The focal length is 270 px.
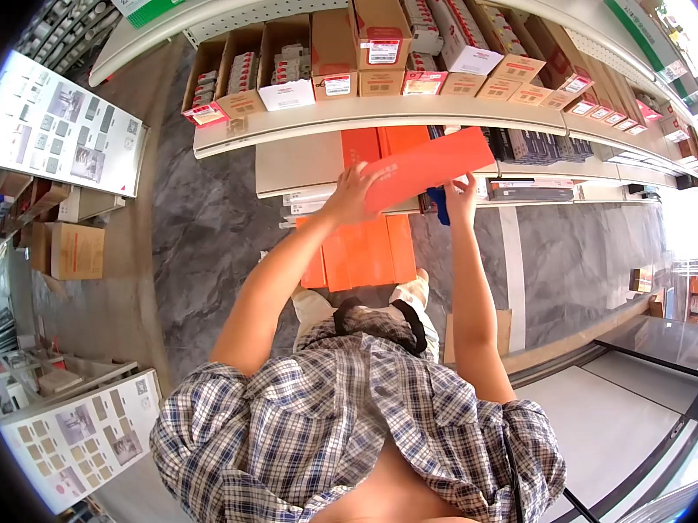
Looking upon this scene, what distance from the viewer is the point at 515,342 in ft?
4.668

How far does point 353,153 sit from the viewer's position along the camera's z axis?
696 millimetres

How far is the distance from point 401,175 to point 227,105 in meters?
0.389

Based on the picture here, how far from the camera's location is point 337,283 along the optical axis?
1.246 meters

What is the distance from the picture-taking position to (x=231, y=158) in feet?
4.801

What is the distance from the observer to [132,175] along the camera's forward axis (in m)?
1.435

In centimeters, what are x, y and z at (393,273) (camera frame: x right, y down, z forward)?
(20.7, 5.7, 123.7)

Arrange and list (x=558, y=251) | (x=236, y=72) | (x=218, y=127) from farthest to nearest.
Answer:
(x=558, y=251) > (x=218, y=127) > (x=236, y=72)

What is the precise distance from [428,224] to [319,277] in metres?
0.656

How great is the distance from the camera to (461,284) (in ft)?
1.441

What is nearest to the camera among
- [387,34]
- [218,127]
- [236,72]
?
[387,34]

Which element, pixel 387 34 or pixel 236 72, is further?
pixel 236 72

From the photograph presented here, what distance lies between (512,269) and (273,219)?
1.453 metres

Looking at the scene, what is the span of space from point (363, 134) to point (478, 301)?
1.812 ft

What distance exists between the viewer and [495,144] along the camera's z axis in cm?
80.6

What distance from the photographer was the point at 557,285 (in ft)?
4.691

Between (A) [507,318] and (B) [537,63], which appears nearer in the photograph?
(B) [537,63]

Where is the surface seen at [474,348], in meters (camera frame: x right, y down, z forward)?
(0.193, 0.138, 0.369)

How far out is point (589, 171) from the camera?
1064mm

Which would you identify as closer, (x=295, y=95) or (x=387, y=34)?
(x=387, y=34)

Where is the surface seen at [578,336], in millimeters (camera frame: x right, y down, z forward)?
(1660, 575, 1360)

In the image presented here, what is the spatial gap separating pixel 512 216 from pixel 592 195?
0.745 metres

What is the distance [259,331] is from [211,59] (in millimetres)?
653
